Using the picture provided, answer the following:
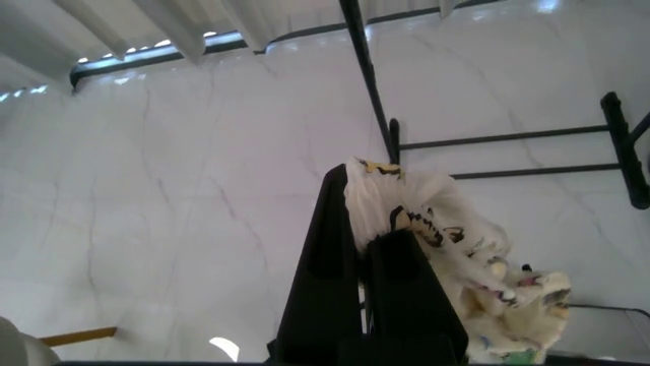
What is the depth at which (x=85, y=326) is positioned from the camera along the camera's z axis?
1.39 metres

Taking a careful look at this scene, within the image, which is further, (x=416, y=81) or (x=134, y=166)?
(x=134, y=166)

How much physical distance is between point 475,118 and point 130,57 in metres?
2.05

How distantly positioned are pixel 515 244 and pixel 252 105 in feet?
4.20

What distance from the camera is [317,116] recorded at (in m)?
1.49

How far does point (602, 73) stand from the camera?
116.8 centimetres

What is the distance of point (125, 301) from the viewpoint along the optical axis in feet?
4.53

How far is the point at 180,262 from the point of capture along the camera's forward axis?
1.38 metres

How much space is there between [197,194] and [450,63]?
4.109 ft

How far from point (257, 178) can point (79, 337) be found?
2.903 ft

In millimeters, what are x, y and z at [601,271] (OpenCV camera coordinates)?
(791, 246, 928)

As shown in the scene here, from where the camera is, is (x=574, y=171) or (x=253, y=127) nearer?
(x=574, y=171)

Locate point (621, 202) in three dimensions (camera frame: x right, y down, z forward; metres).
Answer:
(0.898, 0.052, 0.984)

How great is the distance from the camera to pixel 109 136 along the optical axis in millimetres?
1895

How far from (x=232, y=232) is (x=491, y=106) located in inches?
44.86

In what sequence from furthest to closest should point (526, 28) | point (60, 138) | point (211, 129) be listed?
point (60, 138) > point (211, 129) > point (526, 28)

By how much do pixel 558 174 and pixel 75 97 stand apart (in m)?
2.73

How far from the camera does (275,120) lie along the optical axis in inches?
61.10

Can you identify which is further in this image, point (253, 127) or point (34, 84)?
point (34, 84)

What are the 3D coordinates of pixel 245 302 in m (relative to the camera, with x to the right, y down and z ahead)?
(-0.289, 0.434, 1.215)

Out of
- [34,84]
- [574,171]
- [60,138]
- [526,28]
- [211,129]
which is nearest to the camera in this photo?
[574,171]

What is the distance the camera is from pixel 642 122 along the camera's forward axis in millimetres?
916

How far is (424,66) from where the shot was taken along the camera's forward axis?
142.0 centimetres
